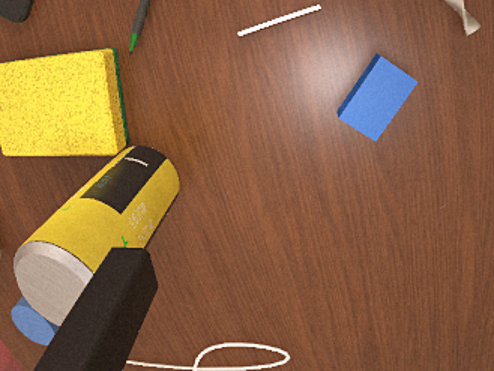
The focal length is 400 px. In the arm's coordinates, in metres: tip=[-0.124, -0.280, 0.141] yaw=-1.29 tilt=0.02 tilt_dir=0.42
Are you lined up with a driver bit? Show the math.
Driver bit: at (280, 20)
Spot straight below the gripper: (321, 83)
Offset right in the image ≈ -0.024 m
Offset up in the image ≈ 0.041 m
Image right, in the arm's axes = (cos(yaw), sin(yaw)) = (cos(-1.29), sin(-1.29)) = (0.277, -0.961)
Image up, in the arm's axes = (-sin(yaw), cos(yaw)) = (0.961, 0.277)
Move = offset right * image right + offset up * image up = -0.024 * (0.277, -0.961) + 0.041 * (0.961, 0.277) = (0.033, 0.034) m
Goal = tip + move = (-0.124, -0.280) + (0.033, 0.034) = (-0.091, -0.246) m
Distance to move = sqrt(0.033^2 + 0.034^2) = 0.047 m
Lined up (within 0.02 m)? 0.047 >= 0.02, so no
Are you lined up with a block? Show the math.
Block: at (376, 98)
Spot straight below the gripper: (321, 83)
Offset right in the image ≈ 0.032 m
Offset up in the image ≈ -0.007 m
Image right, in the arm's axes = (cos(yaw), sin(yaw)) = (cos(-1.29), sin(-1.29)) = (0.277, -0.961)
Image up, in the arm's axes = (-sin(yaw), cos(yaw)) = (0.961, 0.277)
Move = offset right * image right + offset up * image up = 0.032 * (0.277, -0.961) + (-0.007) * (0.961, 0.277) = (0.002, -0.033) m
Goal = tip + move = (-0.124, -0.280) + (0.002, -0.033) = (-0.122, -0.313) m
Distance to move = sqrt(0.002^2 + (-0.033)^2) = 0.033 m
Lined up (within 0.02 m)? 0.033 >= 0.02, so no
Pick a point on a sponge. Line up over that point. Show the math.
Sponge: at (60, 104)
Spot straight below the gripper: (321, 83)
Offset right in the image ≈ -0.173 m
Offset up in the image ≈ 0.001 m
Image right, in the arm's axes = (cos(yaw), sin(yaw)) = (cos(-1.29), sin(-1.29)) = (0.277, -0.961)
Image up, in the arm's axes = (-sin(yaw), cos(yaw)) = (0.961, 0.277)
Move = offset right * image right + offset up * image up = -0.173 * (0.277, -0.961) + 0.001 * (0.961, 0.277) = (-0.047, 0.167) m
Goal = tip + move = (-0.124, -0.280) + (-0.047, 0.167) = (-0.171, -0.113) m
Distance to move = sqrt((-0.047)^2 + 0.167^2) = 0.173 m
Lined up already (within 0.02 m)? 0.173 >= 0.02, so no
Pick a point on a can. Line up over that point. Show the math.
Can: at (95, 227)
Spot straight below the gripper: (321, 83)
Offset right in the image ≈ -0.112 m
Offset up in the image ≈ -0.042 m
Image right, in the arm's axes = (cos(yaw), sin(yaw)) = (cos(-1.29), sin(-1.29)) = (0.277, -0.961)
Image up, in the arm's axes = (-sin(yaw), cos(yaw)) = (0.961, 0.277)
Move = offset right * image right + offset up * image up = -0.112 * (0.277, -0.961) + (-0.042) * (0.961, 0.277) = (-0.071, 0.096) m
Goal = tip + move = (-0.124, -0.280) + (-0.071, 0.096) = (-0.195, -0.184) m
Distance to move = sqrt((-0.071)^2 + 0.096^2) = 0.119 m
Lined up already (within 0.02 m)? 0.119 >= 0.02, so no
